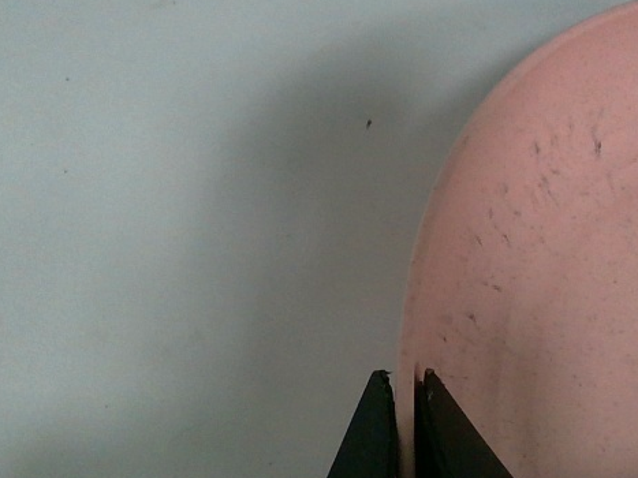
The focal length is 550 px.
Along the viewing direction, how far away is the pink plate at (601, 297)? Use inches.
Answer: I'd estimate 5.1 in.
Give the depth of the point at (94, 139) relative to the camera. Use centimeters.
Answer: 15.2 cm, roughly.
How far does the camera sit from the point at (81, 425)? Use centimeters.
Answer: About 12.6 cm from the camera.
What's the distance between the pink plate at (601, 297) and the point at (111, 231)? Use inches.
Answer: I get 4.9 in.
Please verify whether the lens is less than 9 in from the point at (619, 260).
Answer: yes
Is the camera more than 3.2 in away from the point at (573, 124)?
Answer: yes
